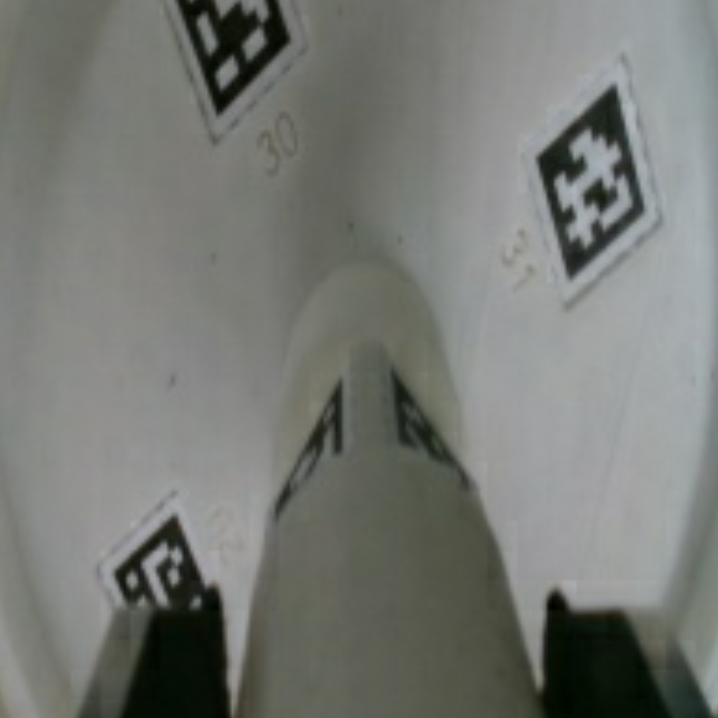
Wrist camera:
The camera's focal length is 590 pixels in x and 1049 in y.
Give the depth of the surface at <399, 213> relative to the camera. 14.4 centimeters
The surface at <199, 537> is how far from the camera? 15.8 centimeters
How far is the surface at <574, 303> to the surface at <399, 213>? 4.6 centimeters
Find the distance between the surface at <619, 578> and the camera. 16.5 centimeters
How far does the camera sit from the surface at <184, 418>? 15.2 centimeters
